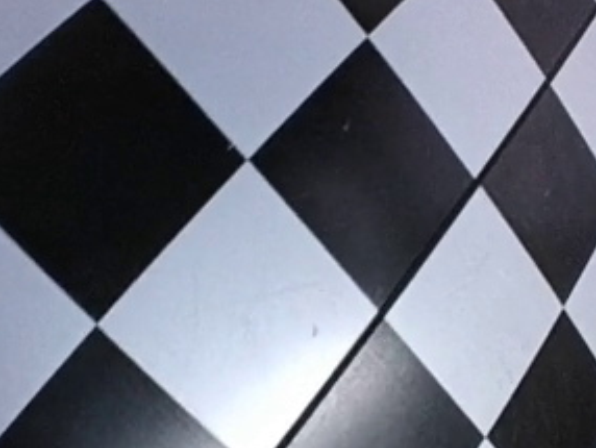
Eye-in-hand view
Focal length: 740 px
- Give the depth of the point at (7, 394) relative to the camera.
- 8.5 cm.
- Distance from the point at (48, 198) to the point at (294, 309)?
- 3.9 cm.
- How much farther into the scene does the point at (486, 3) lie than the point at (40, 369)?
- 4.7 cm.
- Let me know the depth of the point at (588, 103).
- 14.9 cm.
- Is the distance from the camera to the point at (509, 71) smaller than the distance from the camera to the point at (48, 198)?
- No.
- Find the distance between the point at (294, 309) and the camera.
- 10.7 cm.
